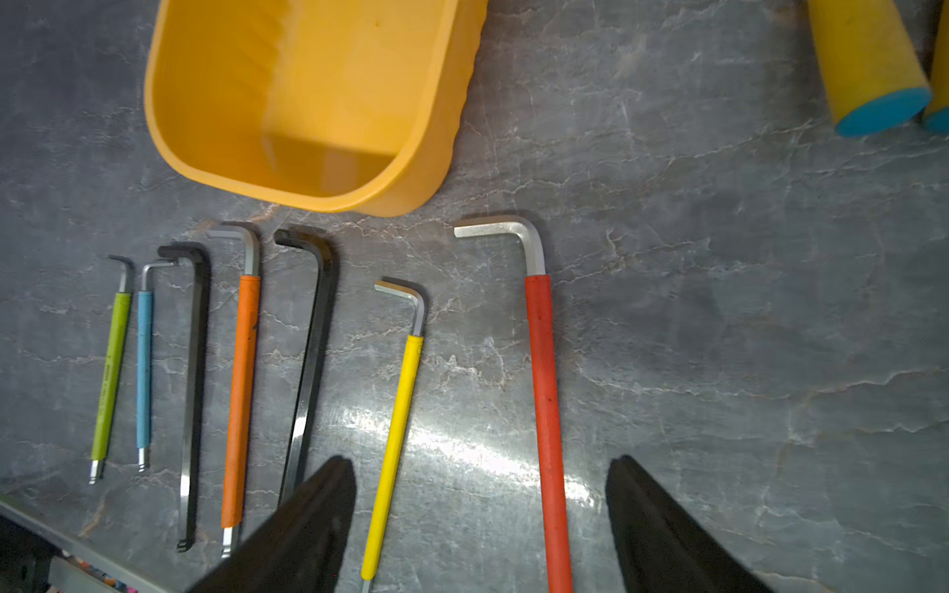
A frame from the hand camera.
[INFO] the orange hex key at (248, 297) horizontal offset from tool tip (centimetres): 15.4 left
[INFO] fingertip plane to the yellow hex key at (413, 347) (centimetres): 10.2
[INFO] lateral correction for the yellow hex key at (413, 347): left
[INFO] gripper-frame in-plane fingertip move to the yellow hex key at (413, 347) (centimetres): 3.8 left, 2.9 down
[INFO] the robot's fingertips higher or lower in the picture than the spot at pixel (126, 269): lower
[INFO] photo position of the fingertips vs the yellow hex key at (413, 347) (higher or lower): lower
